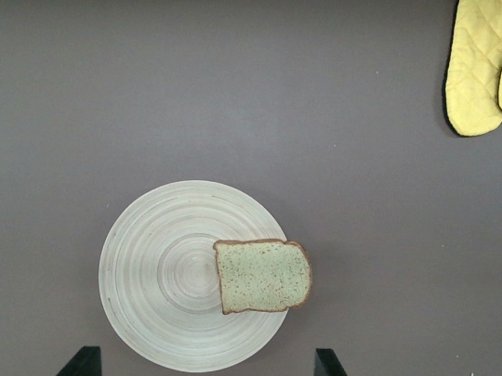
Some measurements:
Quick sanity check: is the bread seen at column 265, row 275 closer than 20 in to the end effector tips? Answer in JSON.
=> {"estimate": true}
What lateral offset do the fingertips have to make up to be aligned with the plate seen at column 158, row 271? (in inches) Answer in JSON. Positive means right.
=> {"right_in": -4.2}
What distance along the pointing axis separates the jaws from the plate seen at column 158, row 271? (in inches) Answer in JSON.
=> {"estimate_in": 15.9}
